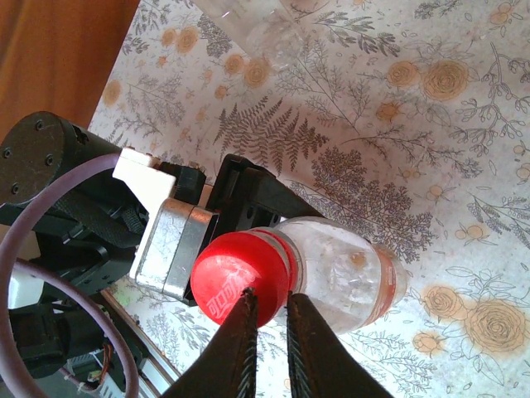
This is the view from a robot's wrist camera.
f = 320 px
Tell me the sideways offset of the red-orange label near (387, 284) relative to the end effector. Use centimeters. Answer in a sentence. Measured sideways from the fingers, the position of the red-orange label near (387, 284) is 6.7 centimetres to the right.
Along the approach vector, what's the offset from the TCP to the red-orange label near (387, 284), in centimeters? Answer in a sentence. Only counting the approach direction, the red-orange label near (387, 284) is forward of the fingertip plane by 7.3 centimetres.
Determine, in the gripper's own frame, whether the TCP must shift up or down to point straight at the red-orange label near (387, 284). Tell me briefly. The gripper should go down.
